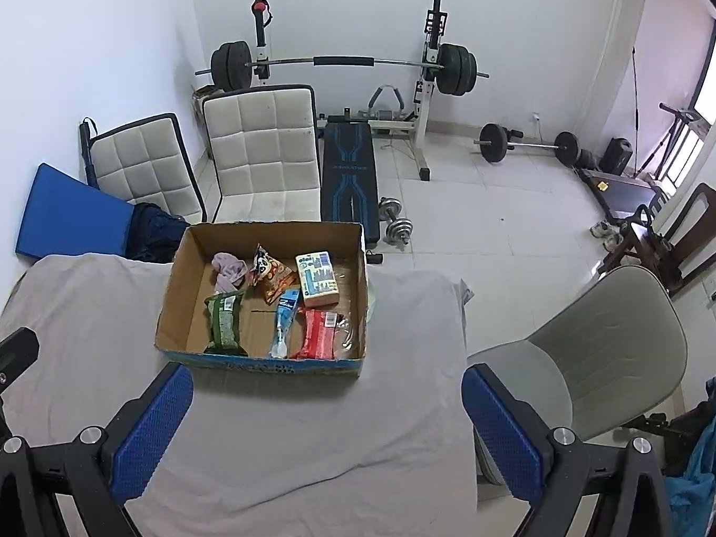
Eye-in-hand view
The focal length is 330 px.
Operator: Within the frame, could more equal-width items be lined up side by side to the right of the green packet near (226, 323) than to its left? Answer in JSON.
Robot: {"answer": "yes"}
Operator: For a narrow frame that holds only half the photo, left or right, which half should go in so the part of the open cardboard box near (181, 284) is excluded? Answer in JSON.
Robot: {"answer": "right"}
